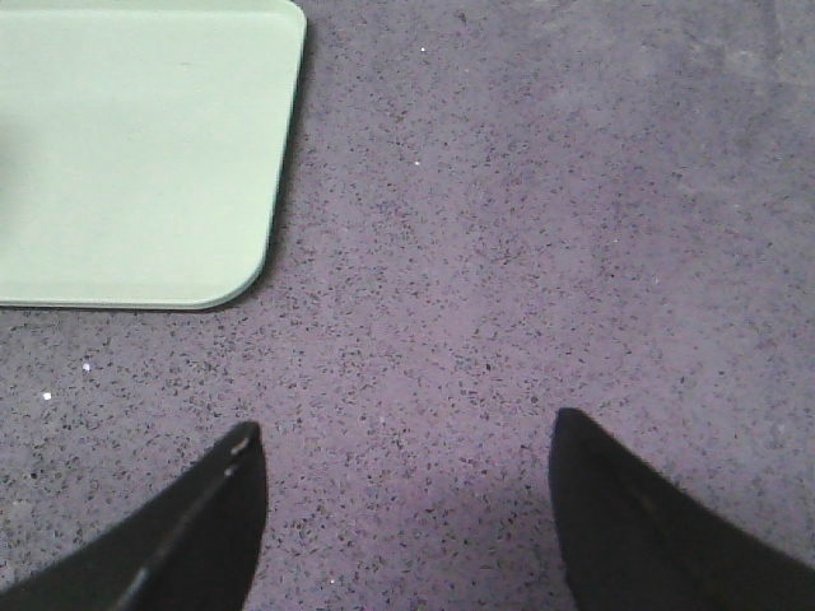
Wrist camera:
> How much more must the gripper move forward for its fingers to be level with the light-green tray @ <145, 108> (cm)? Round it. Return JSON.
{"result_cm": 33}
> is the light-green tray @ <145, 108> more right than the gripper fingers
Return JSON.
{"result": false}
